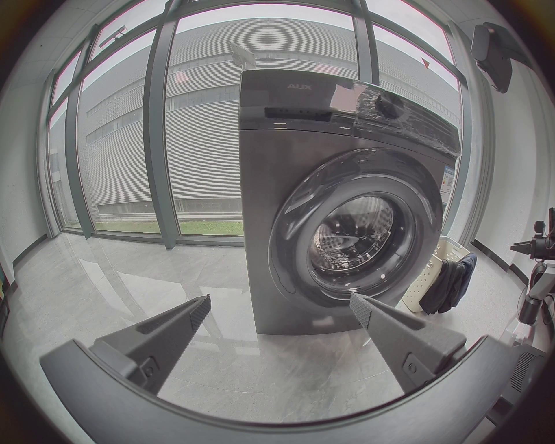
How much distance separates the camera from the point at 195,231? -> 1.183 meters from the camera.
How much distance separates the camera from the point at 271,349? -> 0.485 meters from the camera.
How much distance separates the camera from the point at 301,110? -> 0.220 meters from the camera.
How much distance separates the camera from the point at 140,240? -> 1.122 meters from the camera.
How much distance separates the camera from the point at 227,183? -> 1.021 meters from the camera.
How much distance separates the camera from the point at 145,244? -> 1.097 meters from the camera.
